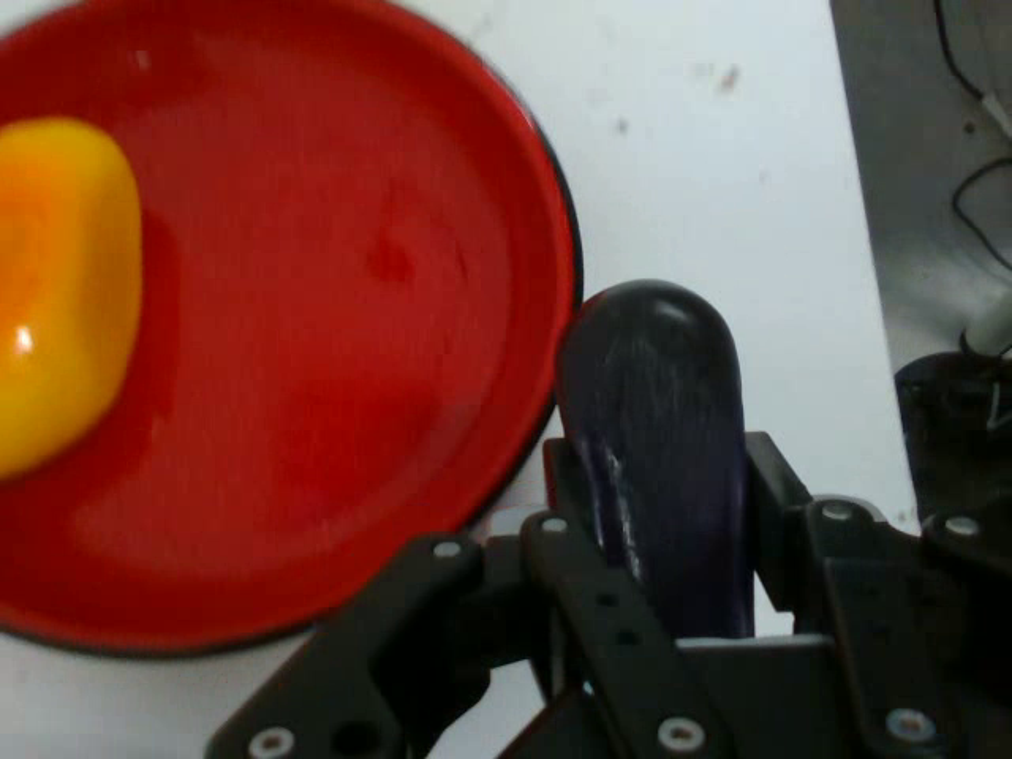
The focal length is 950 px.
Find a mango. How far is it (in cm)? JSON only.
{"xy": [56, 283], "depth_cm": 28.3}
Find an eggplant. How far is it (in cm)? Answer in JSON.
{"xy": [657, 445], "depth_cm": 18.2}
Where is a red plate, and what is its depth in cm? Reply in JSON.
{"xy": [318, 317], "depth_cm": 32.4}
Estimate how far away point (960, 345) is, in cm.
95.0
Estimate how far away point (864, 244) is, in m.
0.340
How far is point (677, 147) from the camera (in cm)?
35.2
